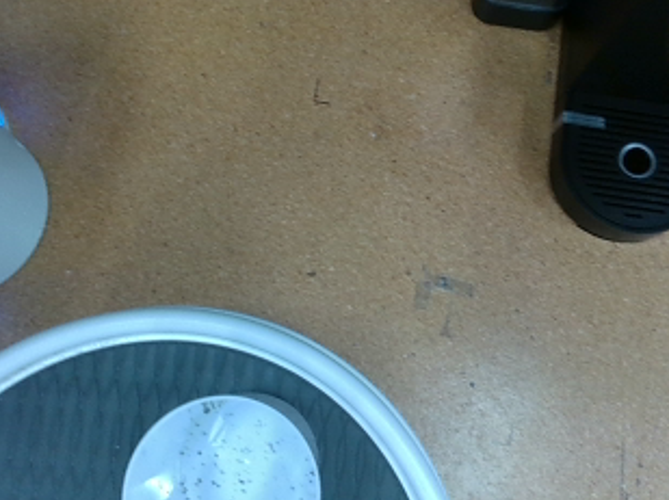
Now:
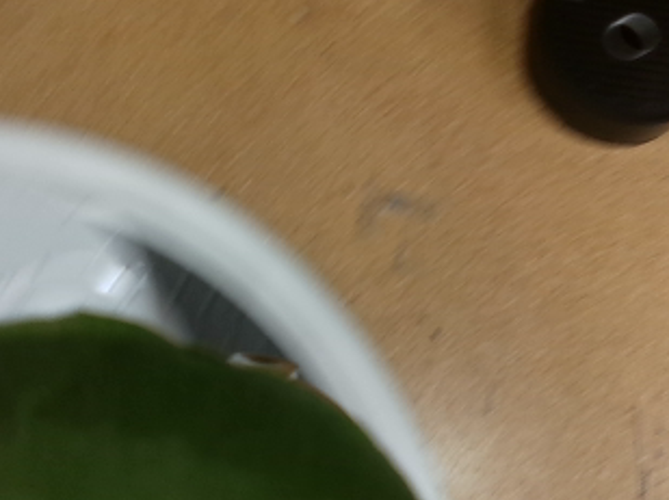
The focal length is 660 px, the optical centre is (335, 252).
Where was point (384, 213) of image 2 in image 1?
[437, 290]
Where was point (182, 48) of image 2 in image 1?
[290, 160]
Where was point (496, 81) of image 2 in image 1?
[530, 185]
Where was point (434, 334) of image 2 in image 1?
[471, 384]
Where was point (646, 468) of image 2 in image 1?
[628, 492]
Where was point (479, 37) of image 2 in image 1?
[518, 149]
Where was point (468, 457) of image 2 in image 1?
[493, 477]
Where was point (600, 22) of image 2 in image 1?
[616, 146]
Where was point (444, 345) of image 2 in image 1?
[479, 393]
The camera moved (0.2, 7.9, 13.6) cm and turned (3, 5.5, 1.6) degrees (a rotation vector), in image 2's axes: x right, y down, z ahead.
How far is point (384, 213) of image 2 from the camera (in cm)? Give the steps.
Match in image 1: (437, 290)
Lens distortion: small
With the camera's turn undone = (437, 290) rotated by (-3, -5.5, -1.6) degrees = (375, 322)
Disparity in y = 322 - 213 = 109 px
Pixels from centre = 322 - 252 = 70 px
Depth = (focal length · move down - pixels from centre · move ahead) / disparity = (660 · 7.9 - 70 · 13.6) / 109 = (5214 - 952) / 109 = 4262 / 109 = 39.1 cm
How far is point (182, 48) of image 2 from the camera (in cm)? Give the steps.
Match in image 1: (290, 160)
Lens distortion: small
With the camera's turn undone = (290, 160) rotated by (-3, -5.5, -1.6) degrees = (224, 196)
Disparity in y = 196 - 48 = 148 px
Pixels from centre = 196 - 252 = -56 px
Depth = (focal length · move down - pixels from centre · move ahead) / disparity = (660 · 7.9 - (-56) · 13.6) / 148 = (5214 - (-761.6)) / 148 = 5975.6 / 148 = 40.4 cm
